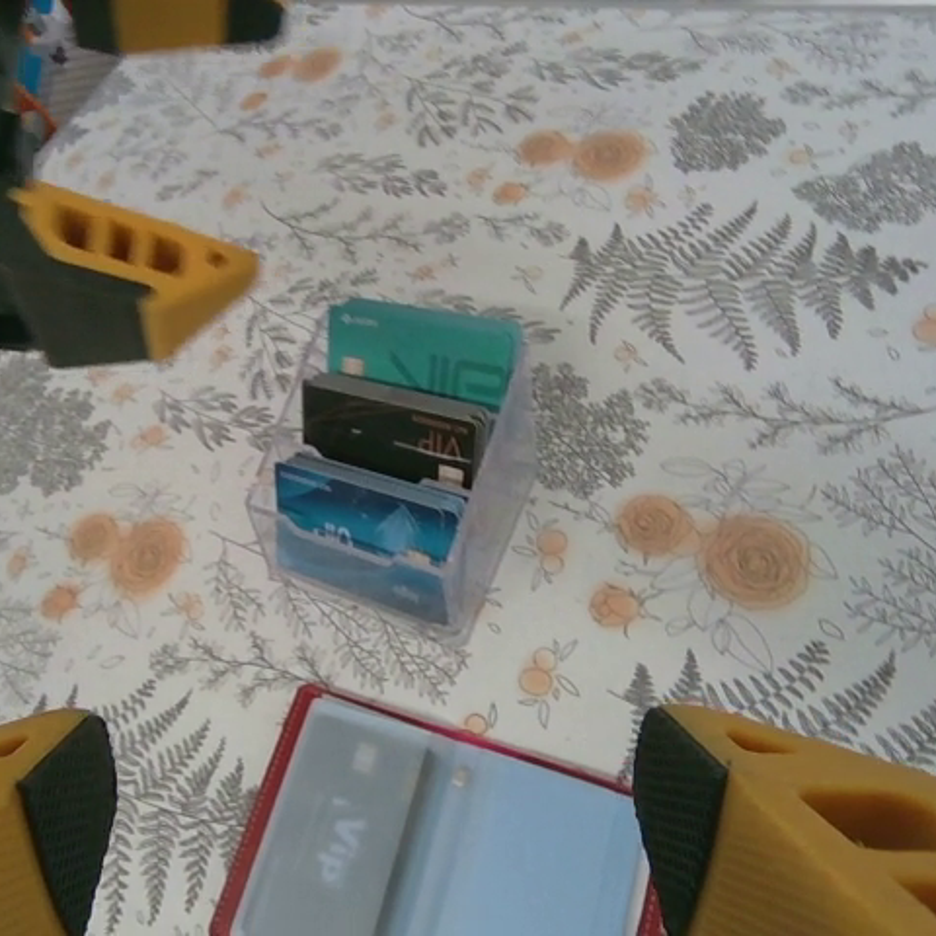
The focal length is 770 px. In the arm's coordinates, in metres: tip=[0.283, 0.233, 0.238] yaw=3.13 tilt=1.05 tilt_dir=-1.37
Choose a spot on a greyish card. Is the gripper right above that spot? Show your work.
Greyish card: at (340, 843)
Where the gripper would land: (588, 871)
Gap right in the picture ~ -0.092 m
Gap up in the picture ~ 0.013 m
Picture right, in the arm's axes = (cos(yaw), sin(yaw)) = (cos(3.13), sin(3.13)) = (-1.000, 0.012)
Picture up, in the arm's axes = (-sin(yaw), cos(yaw)) = (-0.012, -1.000)
Move = gap right * picture right + gap up * picture up = -0.092 * (-1.000, 0.012) + 0.013 * (-0.012, -1.000) = (0.092, -0.014) m
New position = tip + move = (0.283, 0.233) + (0.092, -0.014) = (0.375, 0.219) m
Length of the move = sqrt(0.092**2 + (-0.014)**2) = 0.093 m
Lined up (within 0.02 m)? 0.093 >= 0.02, so no
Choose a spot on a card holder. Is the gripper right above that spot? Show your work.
Card holder: at (431, 843)
Where the gripper would land: (588, 871)
Gap right in the picture ~ -0.056 m
Gap up in the picture ~ 0.011 m
Picture right, in the arm's axes = (cos(yaw), sin(yaw)) = (cos(3.13), sin(3.13)) = (-1.000, 0.012)
Picture up, in the arm's axes = (-sin(yaw), cos(yaw)) = (-0.012, -1.000)
Move = gap right * picture right + gap up * picture up = -0.056 * (-1.000, 0.012) + 0.011 * (-0.012, -1.000) = (0.056, -0.012) m
New position = tip + move = (0.283, 0.233) + (0.056, -0.012) = (0.339, 0.221) m
Length of the move = sqrt(0.056**2 + (-0.012)**2) = 0.057 m
Lined up (within 0.02 m)? 0.057 >= 0.02, so no
